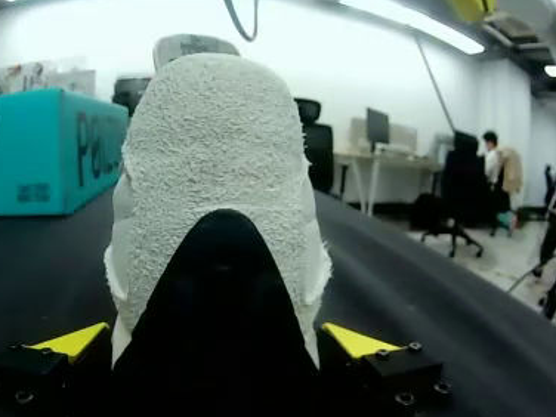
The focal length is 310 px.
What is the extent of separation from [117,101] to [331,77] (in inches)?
87.57

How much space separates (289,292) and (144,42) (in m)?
3.27

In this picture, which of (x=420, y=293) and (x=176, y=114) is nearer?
(x=176, y=114)

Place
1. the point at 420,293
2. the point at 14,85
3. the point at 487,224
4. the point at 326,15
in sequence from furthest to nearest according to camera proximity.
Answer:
the point at 487,224 > the point at 326,15 > the point at 14,85 > the point at 420,293

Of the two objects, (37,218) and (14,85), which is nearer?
(37,218)

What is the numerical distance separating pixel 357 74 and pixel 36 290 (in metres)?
3.67

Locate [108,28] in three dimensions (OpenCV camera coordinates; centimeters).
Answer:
(-160.8, -186.7, 243.8)

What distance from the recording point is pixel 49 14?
2.18m

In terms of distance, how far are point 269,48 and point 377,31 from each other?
143.7cm

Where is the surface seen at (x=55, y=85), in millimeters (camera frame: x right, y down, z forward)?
(-1986, -1191, 2181)

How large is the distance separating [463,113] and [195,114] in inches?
191.99

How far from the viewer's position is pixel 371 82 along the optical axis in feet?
11.00

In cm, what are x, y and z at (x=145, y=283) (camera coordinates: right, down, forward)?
(-3.9, 2.2, 8.5)

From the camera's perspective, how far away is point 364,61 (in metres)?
3.28

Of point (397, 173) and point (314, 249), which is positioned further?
point (397, 173)

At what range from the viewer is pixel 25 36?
215.1 cm

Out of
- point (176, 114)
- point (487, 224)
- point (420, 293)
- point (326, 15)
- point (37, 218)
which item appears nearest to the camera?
point (176, 114)

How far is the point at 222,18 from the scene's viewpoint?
9.018 feet

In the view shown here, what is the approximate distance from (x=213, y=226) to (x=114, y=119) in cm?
54.8

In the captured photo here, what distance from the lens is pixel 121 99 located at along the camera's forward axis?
7.591 feet

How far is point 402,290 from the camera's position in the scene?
20.7 centimetres

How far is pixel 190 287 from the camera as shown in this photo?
0.08m

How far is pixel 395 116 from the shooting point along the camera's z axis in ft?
11.56
